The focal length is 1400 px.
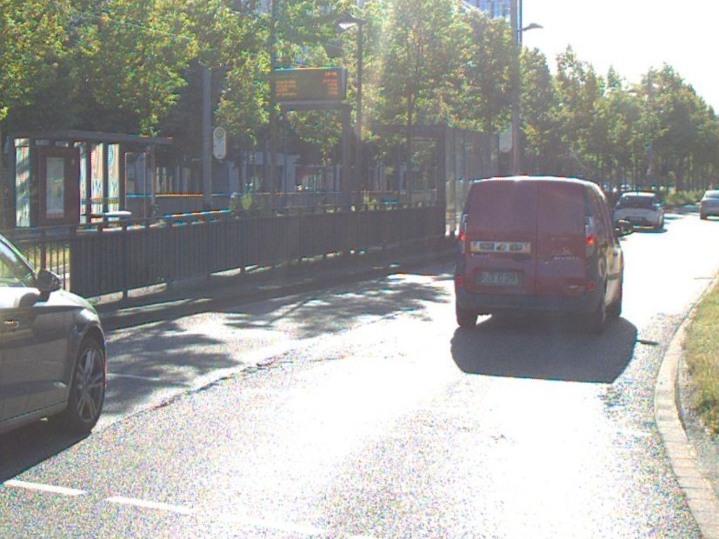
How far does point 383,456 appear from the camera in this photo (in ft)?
28.3

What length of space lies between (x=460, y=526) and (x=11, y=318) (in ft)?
9.17

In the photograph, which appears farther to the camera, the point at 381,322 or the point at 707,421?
the point at 381,322

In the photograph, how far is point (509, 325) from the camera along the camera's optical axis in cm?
1753

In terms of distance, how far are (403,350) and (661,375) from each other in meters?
2.64

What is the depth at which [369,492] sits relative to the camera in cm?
751

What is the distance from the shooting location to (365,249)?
29004 mm

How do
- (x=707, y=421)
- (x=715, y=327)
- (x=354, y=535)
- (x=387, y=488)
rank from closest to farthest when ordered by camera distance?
(x=354, y=535), (x=387, y=488), (x=707, y=421), (x=715, y=327)

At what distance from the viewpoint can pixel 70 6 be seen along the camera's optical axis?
68267mm

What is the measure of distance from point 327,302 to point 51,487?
12.6 m

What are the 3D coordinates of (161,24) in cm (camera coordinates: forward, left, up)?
(4677, 667, 787)

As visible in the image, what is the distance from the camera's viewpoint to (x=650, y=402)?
11.3 m

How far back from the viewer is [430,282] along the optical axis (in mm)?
25108

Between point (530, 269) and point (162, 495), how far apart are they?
374 inches

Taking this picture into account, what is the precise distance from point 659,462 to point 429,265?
21.7 metres

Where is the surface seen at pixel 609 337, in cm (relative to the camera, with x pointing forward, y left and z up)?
(1645, -283, -73)

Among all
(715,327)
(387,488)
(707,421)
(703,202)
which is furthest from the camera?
(703,202)

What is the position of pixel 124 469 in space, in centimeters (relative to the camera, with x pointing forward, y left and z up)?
(796, 133, -109)

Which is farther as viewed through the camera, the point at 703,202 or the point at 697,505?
the point at 703,202

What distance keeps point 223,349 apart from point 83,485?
6.49 metres

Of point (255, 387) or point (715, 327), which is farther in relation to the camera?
point (715, 327)

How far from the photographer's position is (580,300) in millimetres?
16079

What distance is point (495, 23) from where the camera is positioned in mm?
42634
